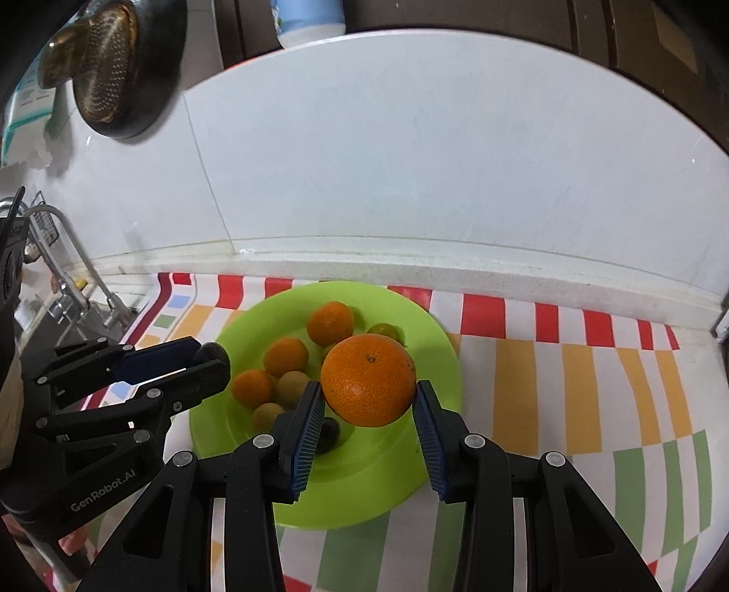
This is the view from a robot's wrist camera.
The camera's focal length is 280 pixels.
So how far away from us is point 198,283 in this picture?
31.9 centimeters
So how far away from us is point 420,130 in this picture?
17.6 centimeters
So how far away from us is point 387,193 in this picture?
22.2 centimeters
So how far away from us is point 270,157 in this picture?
21.2 centimeters
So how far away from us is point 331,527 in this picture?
12.8 centimeters
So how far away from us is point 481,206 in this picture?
21.0 centimeters
